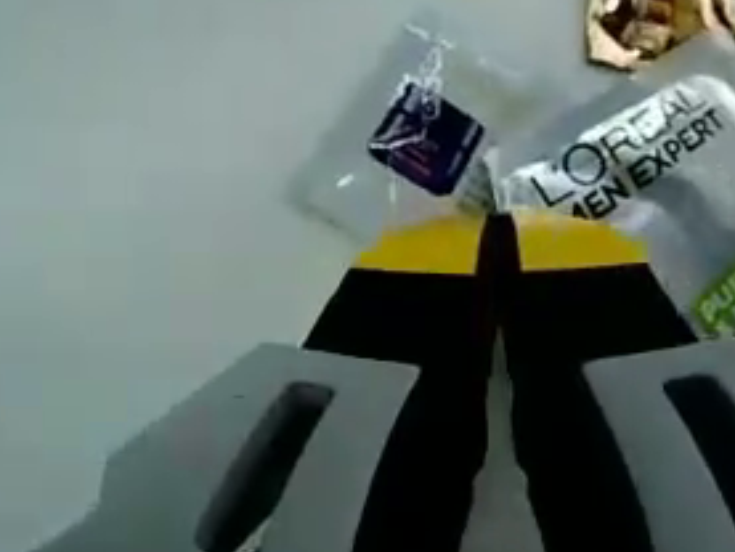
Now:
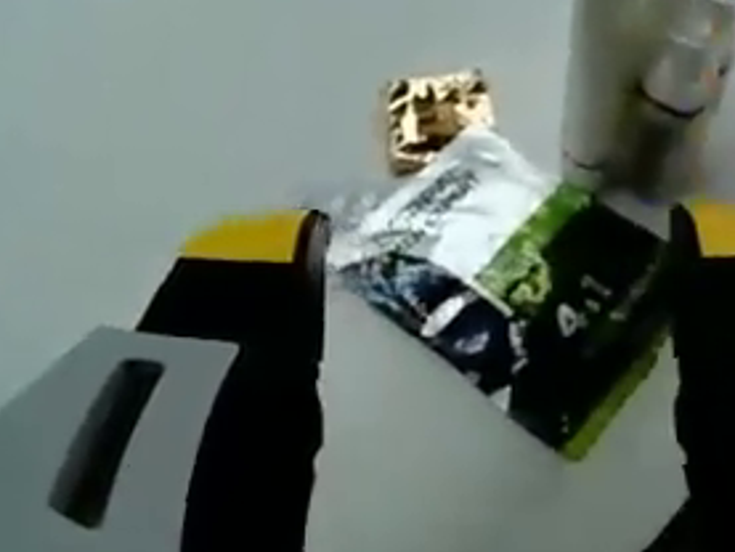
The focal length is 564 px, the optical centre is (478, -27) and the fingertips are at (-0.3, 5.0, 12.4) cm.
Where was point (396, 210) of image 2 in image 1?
[605, 126]
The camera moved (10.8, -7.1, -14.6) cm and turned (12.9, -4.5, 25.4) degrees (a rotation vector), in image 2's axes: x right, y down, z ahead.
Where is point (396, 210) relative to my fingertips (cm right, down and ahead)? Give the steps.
Same point in image 1: (605, 126)
Lens distortion: large, but it has little effect on this depth
With the camera's turn undone = (605, 126) rotated by (-12.9, 4.5, -25.4) degrees = (753, 185)
Shift in x = 753 - 396 = 357 px
Pixels from centre = 753 - 478 = 275 px
Depth = (focal length * move right - pixels from centre * move ahead) / shift = (564 * 10.8 - 275 * (-14.6)) / 357 = (6091.2 - (-4015)) / 357 = 10106.2 / 357 = 28.3 cm
Right of the camera: about -4.4 cm
Down from the camera: about 12.8 cm
Offset = (right, down, depth) - fingertips = (-4.4, 12.8, 28.3) - (-0.3, 5.0, 12.4) = (-4.1, 7.8, 15.9) cm
Between the fingers? no
